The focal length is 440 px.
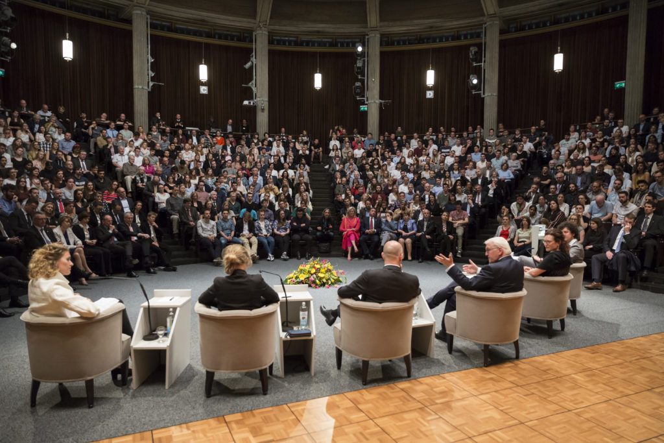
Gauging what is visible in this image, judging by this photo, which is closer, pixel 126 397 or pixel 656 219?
pixel 126 397

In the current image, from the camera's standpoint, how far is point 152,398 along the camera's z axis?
3039mm

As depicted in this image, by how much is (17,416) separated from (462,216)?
840cm

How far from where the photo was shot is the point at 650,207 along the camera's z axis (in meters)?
6.71

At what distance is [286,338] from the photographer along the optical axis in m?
3.41

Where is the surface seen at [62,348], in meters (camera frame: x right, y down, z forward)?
(-1.74, 0.82, 2.83)

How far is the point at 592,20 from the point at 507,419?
1408cm

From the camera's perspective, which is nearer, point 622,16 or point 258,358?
point 258,358

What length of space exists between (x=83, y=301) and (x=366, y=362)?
6.58 feet

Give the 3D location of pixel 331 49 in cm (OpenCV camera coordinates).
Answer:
(-4, -636, 1616)

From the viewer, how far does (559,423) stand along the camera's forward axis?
2.77 meters

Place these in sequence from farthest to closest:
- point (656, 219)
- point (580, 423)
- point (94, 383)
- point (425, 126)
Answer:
point (425, 126)
point (656, 219)
point (94, 383)
point (580, 423)

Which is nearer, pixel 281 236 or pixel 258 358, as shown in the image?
pixel 258 358

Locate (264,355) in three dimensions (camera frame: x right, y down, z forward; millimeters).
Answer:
(-481, 952, 3098)

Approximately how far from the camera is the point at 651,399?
10.0ft

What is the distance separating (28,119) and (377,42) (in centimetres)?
1068

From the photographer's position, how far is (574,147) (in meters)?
10.6

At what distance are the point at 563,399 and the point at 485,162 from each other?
29.0 feet

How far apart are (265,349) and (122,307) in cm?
104

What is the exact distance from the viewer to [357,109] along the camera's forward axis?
54.7 ft

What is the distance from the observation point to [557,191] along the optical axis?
9109 mm

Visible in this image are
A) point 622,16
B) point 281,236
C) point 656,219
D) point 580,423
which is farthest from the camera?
point 622,16

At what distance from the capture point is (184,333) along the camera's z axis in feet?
11.6
